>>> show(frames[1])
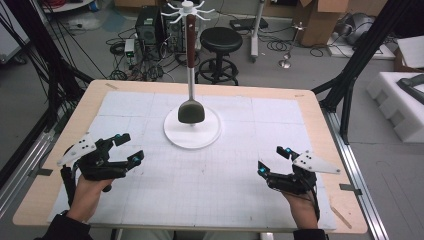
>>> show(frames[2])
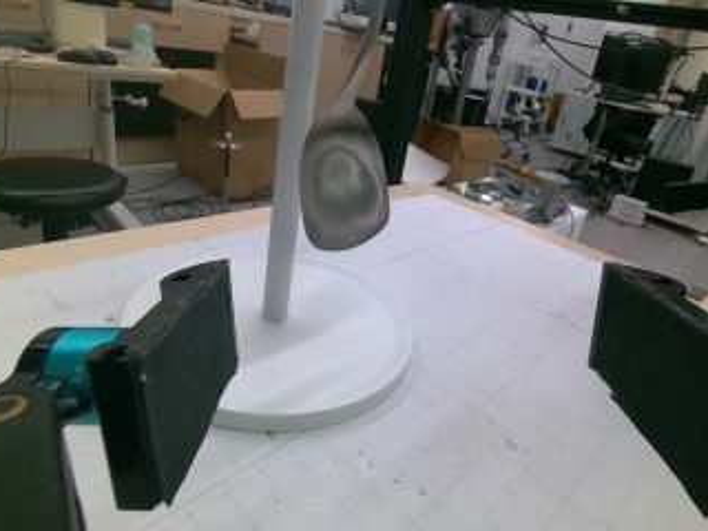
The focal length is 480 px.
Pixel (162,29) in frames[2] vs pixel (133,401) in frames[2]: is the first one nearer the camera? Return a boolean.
false
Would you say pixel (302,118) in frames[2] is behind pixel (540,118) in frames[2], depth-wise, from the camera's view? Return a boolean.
false
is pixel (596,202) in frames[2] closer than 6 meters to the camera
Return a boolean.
true
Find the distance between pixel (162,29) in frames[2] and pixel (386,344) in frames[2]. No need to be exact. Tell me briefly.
About 2.6 meters, straight-line.
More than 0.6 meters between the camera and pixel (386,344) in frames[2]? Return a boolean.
false
